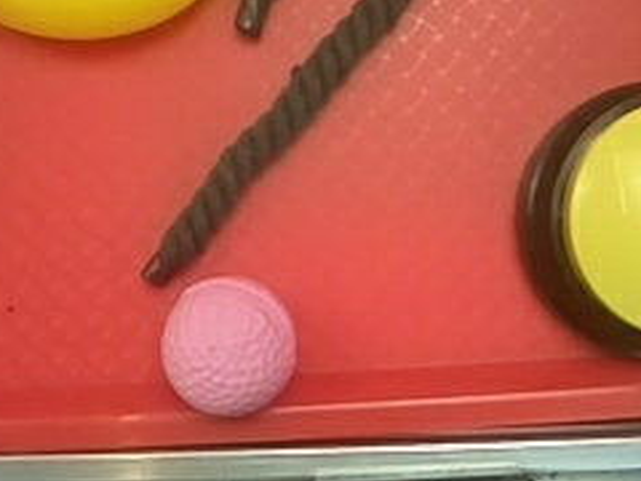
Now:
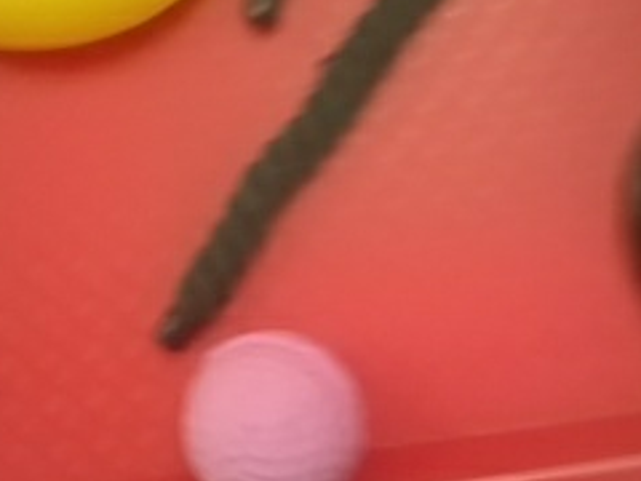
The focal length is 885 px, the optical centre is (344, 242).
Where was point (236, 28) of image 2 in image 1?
[228, 36]
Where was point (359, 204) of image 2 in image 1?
[312, 184]
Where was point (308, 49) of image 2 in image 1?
[284, 58]
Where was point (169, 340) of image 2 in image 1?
[153, 278]
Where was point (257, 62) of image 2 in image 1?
[243, 65]
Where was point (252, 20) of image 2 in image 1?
[241, 30]
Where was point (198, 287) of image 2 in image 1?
[181, 238]
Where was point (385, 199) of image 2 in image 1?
[333, 181]
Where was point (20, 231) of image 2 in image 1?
[42, 181]
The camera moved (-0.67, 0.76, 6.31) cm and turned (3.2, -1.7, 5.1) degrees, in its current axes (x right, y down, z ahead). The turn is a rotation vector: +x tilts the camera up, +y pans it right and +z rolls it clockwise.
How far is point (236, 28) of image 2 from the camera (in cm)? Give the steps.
In image 1: (228, 36)
Lens distortion: small
With the camera's turn undone = (228, 36) rotated by (-3.2, 1.7, -5.1) degrees = (240, 98)
Parallax in y = 98 - 28 = 70 px
Pixels from centre = 98 - 242 = -144 px
Depth = (focal length * move down - pixels from centre * move ahead) / parallax = (885 * 0.76 - (-144) * 6.31) / 70 = (672.6 - (-908.64)) / 70 = 1581.24 / 70 = 22.6 cm
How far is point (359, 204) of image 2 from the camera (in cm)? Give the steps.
In image 1: (312, 184)
Lens distortion: small
With the camera's turn undone = (312, 184) rotated by (-3.2, 1.7, -5.1) degrees = (335, 235)
Parallax in y = 235 - 204 = 31 px
Pixels from centre = 235 - 242 = -7 px
Depth = (focal length * move down - pixels from centre * move ahead) / parallax = (885 * 0.76 - (-7) * 6.31) / 31 = (672.6 - (-44.17)) / 31 = 716.77 / 31 = 23.1 cm
